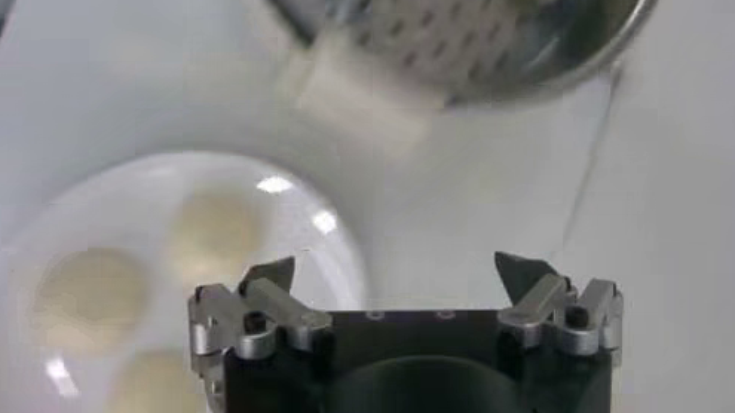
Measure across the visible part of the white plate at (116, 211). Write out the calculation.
Real size ≈ 17.3 cm
Edge pixels: (110, 171), (184, 352)
Apparent size = √((184 − 110)² + (352 − 171)²) = 196 px
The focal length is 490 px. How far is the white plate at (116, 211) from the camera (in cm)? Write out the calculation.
Distance from the camera = focal length × real size ÷ apparent size = 490 × 17.3 ÷ 196 = 43.2 cm
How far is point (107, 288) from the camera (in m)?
0.411
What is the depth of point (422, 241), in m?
0.513
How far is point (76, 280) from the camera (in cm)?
40.1
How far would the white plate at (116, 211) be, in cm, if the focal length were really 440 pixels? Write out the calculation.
Distance from the camera = focal length × real size ÷ apparent size = 440 × 17.3 ÷ 196 = 38.8 cm
